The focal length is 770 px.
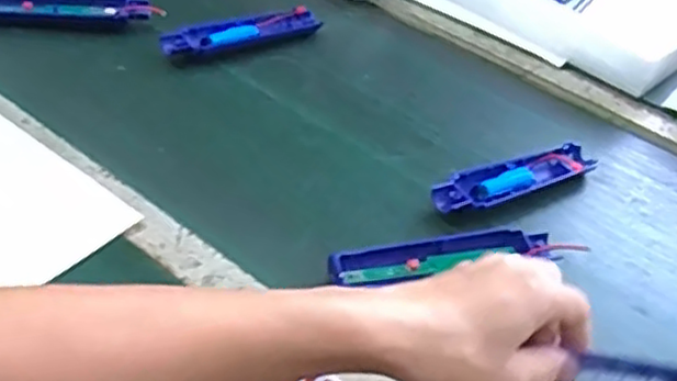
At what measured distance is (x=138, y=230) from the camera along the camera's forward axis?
21.04 inches

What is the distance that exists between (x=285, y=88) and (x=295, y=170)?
0.12 m

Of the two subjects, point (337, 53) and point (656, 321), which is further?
point (337, 53)

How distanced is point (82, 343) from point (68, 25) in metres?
0.52

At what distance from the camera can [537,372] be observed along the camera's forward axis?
390 millimetres

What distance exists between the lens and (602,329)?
55.4 cm

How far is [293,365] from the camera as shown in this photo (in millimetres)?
333

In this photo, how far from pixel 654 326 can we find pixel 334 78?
363 mm

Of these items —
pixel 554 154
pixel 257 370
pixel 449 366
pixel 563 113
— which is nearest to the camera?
pixel 257 370

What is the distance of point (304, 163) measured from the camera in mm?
631

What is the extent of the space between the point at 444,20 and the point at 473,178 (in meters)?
0.29

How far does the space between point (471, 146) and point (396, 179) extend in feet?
0.34

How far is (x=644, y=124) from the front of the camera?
0.75 m

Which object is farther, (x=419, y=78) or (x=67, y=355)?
(x=419, y=78)

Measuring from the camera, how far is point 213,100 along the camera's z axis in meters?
0.68

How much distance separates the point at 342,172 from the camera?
631 millimetres

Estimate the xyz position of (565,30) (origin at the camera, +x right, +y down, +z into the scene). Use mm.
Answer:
(255, -180, 870)

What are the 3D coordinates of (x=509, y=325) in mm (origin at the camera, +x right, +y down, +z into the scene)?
(82, 65, 372)

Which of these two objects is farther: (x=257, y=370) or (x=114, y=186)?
(x=114, y=186)

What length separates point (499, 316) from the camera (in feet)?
1.22

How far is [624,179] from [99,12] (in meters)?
0.51

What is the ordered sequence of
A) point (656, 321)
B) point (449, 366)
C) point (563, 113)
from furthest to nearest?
point (563, 113) > point (656, 321) > point (449, 366)

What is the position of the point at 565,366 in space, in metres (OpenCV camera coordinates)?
(0.121, 0.094, 0.413)
